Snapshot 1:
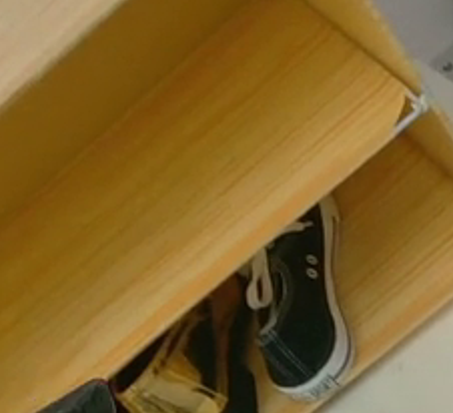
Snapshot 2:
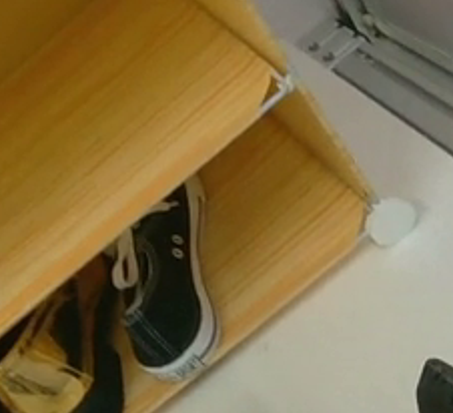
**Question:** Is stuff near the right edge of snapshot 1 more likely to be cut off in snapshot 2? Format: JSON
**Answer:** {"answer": "no"}

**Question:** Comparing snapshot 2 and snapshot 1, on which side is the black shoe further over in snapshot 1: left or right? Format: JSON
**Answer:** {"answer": "right"}

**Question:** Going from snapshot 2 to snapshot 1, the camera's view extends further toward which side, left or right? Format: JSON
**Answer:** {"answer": "left"}

